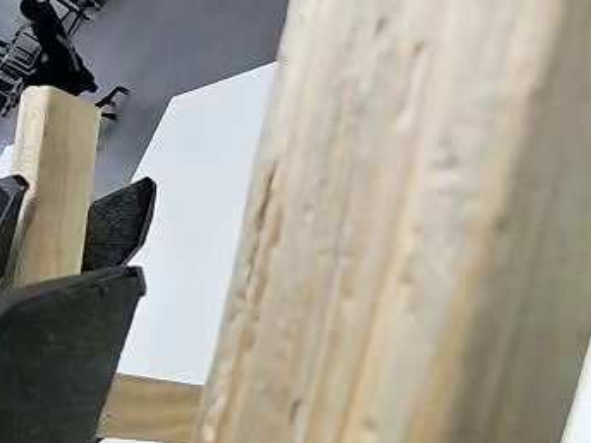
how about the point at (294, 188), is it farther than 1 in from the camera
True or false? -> True.
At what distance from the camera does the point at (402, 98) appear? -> 2.4 in.
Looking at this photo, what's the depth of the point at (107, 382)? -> 3.7 in.
